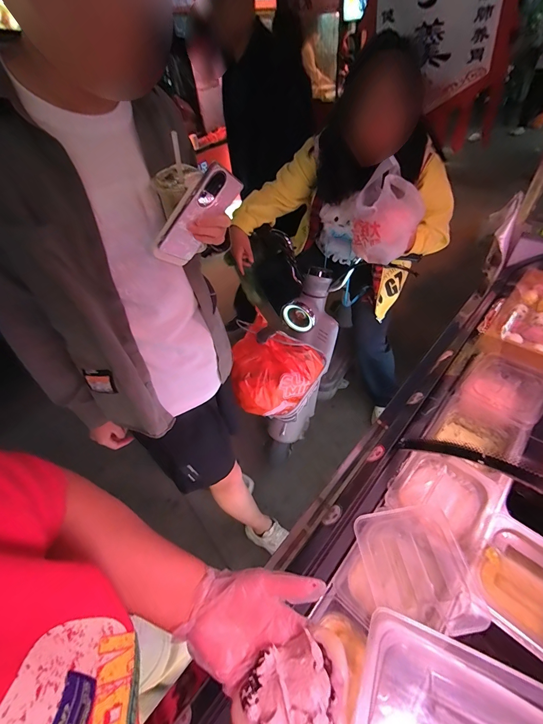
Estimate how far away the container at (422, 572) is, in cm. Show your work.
Opposite edges: (397, 508), (452, 637)
True size across the line of sight ≈ 23.6 cm
Apparent size = sqrt((452 - 397)^2 + (637 - 508)^2) = 140 px
Focal length ≈ 310 px
Depth = focal length * true size / apparent size = 310 * 23.6 / 140 = 52.3 cm
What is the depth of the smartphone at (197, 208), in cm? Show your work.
Opposite edges: (226, 170), (167, 262)
True size across the line of sight ≈ 18.5 cm
Apparent size = sqrt((226 - 167)^2 + (262 - 170)^2) = 109 px
Depth = focal length * true size / apparent size = 310 * 18.5 / 109 = 52.6 cm
